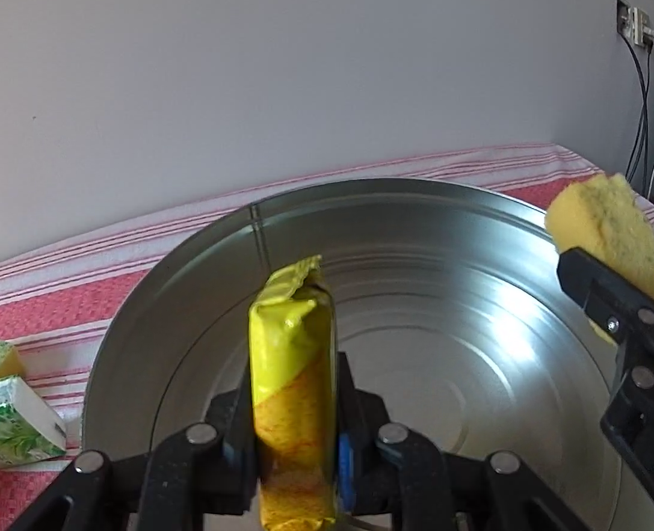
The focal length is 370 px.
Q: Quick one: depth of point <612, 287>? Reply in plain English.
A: 0.103 m from the camera.
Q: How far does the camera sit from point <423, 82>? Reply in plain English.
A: Somewhere near 0.343 m.
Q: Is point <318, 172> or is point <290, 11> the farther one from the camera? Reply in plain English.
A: Point <318, 172> is deeper.
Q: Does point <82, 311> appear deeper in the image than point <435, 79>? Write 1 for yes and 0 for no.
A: 0
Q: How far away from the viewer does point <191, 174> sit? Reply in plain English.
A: I'd estimate 0.340 m.
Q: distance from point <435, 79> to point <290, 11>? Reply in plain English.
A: About 0.166 m apart.
